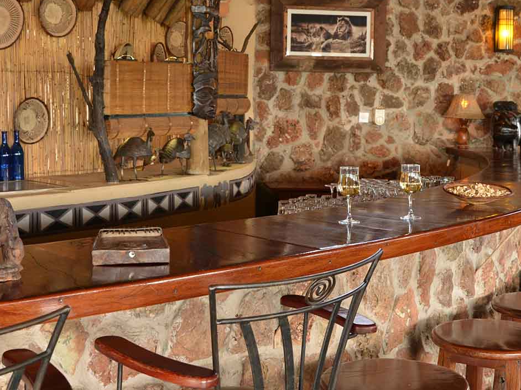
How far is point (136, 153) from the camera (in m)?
5.031
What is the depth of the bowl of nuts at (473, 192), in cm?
325.6
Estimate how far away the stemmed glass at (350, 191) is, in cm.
261.5
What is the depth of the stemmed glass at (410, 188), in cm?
281.6
